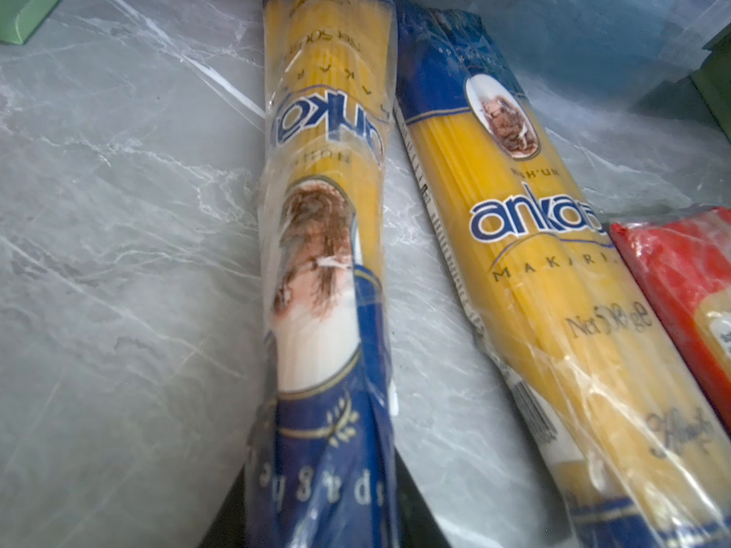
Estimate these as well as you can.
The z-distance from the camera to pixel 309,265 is 3 in.
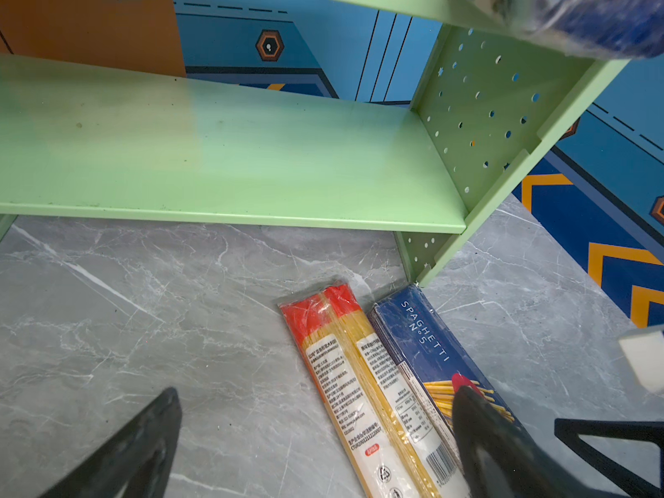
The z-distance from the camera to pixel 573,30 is 4 in.
